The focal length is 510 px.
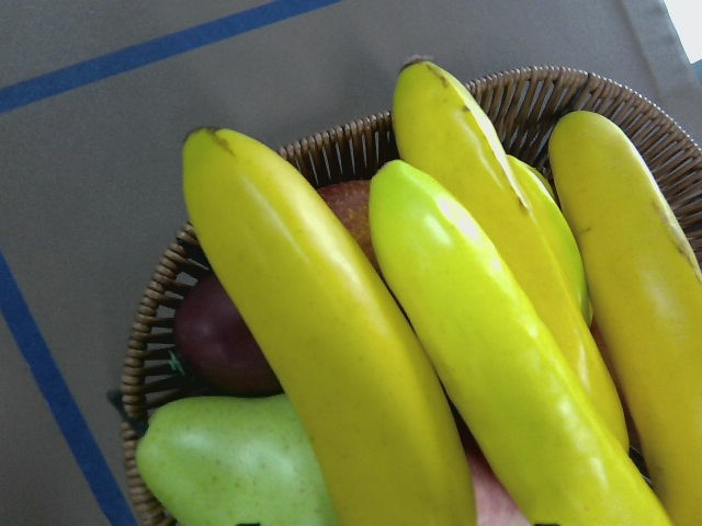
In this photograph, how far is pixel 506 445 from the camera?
14.5 centimetres

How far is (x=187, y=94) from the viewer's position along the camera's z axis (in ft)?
0.781

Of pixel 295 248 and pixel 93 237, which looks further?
pixel 93 237

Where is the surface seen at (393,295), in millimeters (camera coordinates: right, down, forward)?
(13, 10, 155)

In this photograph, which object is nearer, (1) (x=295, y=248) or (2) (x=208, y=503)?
(1) (x=295, y=248)

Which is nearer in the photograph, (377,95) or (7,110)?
(7,110)

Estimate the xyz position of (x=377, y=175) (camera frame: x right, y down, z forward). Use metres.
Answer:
(0.009, -0.028, 0.164)

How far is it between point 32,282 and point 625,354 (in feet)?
0.788

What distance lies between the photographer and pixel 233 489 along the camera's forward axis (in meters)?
0.159

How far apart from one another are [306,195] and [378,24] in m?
0.160

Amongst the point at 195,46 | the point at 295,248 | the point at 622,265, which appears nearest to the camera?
the point at 295,248

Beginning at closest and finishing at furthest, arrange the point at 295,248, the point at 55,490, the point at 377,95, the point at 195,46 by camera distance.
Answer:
the point at 295,248, the point at 55,490, the point at 195,46, the point at 377,95

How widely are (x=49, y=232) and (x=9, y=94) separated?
6.3 cm

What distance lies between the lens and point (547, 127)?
0.257 m

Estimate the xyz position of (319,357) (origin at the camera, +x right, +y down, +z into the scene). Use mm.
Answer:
(-8, 26, 135)

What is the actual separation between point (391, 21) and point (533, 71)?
0.270 feet

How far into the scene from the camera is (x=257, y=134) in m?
0.246

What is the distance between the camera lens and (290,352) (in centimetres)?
13.8

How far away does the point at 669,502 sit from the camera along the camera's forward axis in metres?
0.168

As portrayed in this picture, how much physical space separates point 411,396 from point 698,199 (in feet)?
0.714

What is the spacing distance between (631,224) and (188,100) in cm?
19.9

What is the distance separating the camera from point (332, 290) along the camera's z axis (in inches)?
5.39

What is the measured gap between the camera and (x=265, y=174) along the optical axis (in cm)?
14.3
